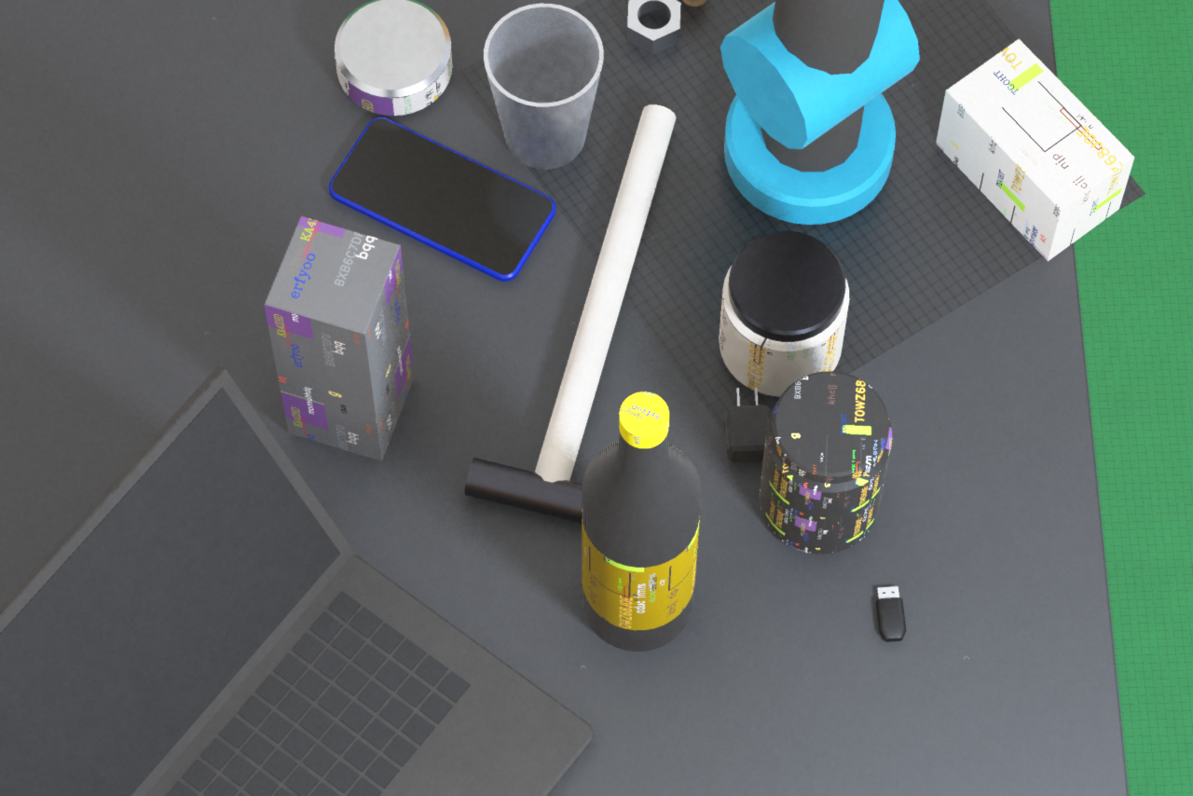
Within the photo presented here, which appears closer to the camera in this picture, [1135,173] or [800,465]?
[800,465]

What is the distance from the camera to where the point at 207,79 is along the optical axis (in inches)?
98.58

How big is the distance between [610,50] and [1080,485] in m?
0.478

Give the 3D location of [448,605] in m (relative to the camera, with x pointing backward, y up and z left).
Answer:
(-2.328, -0.142, 0.101)

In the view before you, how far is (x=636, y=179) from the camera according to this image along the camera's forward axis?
8.005 ft

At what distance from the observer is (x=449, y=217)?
8.025ft

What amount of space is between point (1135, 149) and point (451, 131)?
1.226 meters

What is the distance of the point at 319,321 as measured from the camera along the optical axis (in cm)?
219.6

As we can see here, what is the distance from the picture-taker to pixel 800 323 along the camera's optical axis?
7.577 ft

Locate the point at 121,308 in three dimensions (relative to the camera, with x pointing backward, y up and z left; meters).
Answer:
(-2.423, 0.063, 0.338)

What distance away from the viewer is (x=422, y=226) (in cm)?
244.3

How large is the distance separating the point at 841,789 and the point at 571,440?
0.305 meters

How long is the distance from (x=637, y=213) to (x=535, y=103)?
0.394 ft

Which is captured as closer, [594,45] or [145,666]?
[145,666]

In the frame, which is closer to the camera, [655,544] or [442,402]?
[655,544]

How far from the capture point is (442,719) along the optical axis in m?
2.279

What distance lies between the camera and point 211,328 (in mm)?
2417

